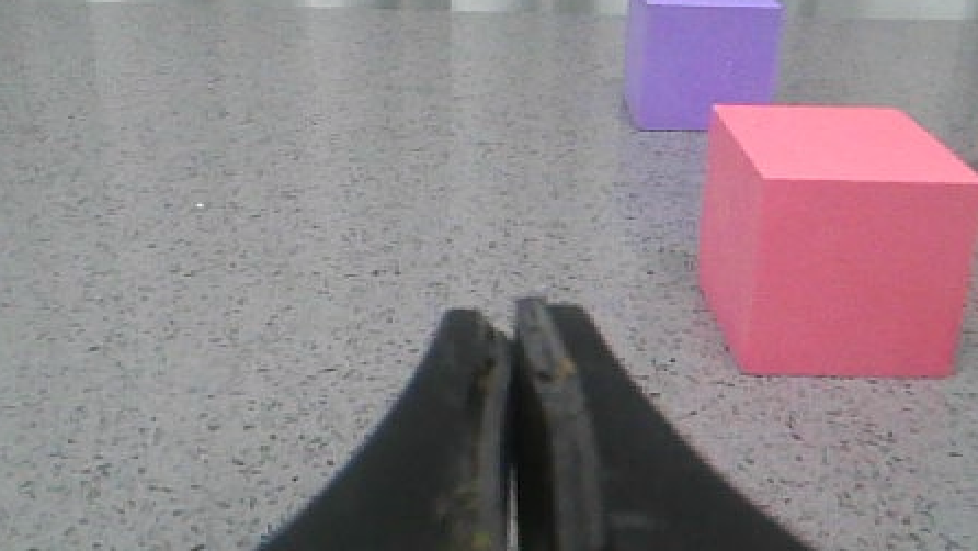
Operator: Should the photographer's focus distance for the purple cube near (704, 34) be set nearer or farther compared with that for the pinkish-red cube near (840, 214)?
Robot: farther
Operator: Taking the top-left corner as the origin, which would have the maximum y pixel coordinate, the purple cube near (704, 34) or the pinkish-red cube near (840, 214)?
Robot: the pinkish-red cube
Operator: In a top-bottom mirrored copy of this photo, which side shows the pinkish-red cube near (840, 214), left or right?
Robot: right
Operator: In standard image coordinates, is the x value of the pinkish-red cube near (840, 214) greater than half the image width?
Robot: yes
